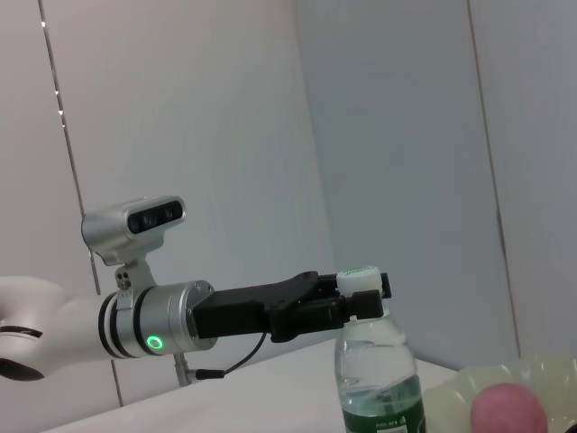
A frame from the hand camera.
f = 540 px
As for the point at (240, 126) and the bottle at (379, 379), the farther away is the point at (240, 126).
Between the point at (476, 395) and the point at (22, 21), the one that lies farther from the camera is the point at (22, 21).
Judging by eye, the point at (231, 320) is 42.3cm from the camera.
Measured from the camera, the point at (73, 250) is 76.8cm away.
In this image, the depth of the point at (452, 277) is roughly 69.4cm.
